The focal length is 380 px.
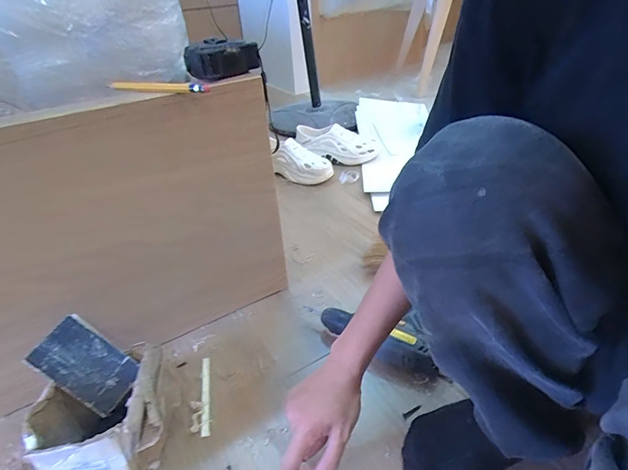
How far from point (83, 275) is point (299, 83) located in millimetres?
1518

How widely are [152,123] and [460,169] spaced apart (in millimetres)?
387

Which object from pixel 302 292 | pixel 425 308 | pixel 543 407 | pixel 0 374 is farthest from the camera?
pixel 302 292

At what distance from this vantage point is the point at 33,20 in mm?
408

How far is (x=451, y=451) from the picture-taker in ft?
1.44

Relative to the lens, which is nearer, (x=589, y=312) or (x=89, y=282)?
(x=589, y=312)

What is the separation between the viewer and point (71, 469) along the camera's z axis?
388 mm

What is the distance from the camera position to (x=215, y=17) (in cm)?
199.6

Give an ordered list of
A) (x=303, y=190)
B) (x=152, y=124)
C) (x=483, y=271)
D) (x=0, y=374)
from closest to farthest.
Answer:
(x=483, y=271)
(x=152, y=124)
(x=0, y=374)
(x=303, y=190)

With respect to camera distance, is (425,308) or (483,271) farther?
(425,308)

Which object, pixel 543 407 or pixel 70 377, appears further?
pixel 70 377

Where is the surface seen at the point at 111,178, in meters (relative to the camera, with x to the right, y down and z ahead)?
(-0.244, -0.068, 0.459)

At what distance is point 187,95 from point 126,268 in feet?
0.82

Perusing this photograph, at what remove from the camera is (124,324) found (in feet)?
1.84

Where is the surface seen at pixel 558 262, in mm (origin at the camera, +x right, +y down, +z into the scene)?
(120, 14, 186)

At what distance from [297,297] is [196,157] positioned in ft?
1.03

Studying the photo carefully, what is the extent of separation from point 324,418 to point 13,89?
1.657 feet

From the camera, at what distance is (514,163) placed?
18.2 centimetres

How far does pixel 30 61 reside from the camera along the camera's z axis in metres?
0.43

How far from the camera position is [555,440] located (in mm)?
386

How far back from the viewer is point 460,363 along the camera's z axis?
0.28m

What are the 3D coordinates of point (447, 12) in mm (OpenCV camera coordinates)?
(532, -887, 1514)

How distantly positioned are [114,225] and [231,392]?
0.924ft
